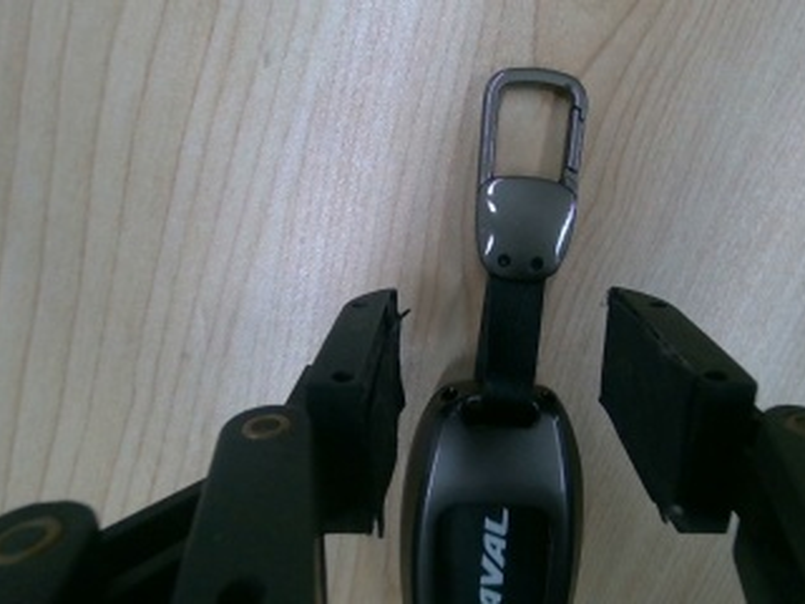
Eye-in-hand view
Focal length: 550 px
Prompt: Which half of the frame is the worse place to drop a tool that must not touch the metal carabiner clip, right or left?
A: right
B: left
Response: A: right

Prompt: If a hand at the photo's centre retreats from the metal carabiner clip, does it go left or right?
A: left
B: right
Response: A: left

